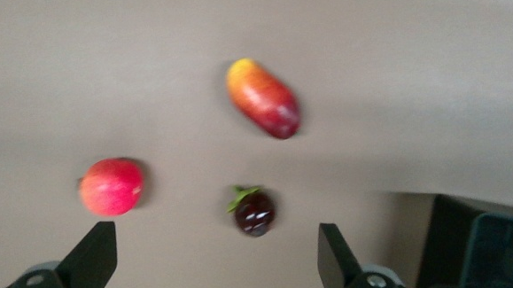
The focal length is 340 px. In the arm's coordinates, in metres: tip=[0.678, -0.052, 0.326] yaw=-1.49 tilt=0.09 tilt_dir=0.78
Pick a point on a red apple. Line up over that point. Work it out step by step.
Red apple: at (110, 189)
Spot straight below the gripper: (245, 149)
Error right in the picture: about -0.171 m
Error up in the picture: about -0.039 m
Picture right, in the arm's axes = (cos(yaw), sin(yaw)) = (cos(-1.49), sin(-1.49)) = (0.081, -0.997)
Picture up, in the arm's axes = (-sin(yaw), cos(yaw)) = (0.997, 0.081)
Move = error right * picture right + error up * picture up = -0.171 * (0.081, -0.997) + (-0.039) * (0.997, 0.081) = (-0.053, 0.167) m
Goal = tip + move = (0.678, -0.052) + (-0.053, 0.167) = (0.625, 0.115) m
Length of the move = sqrt((-0.053)^2 + 0.167^2) = 0.175 m
Lined up before the move (within 0.02 m)? 0.175 >= 0.02, so no
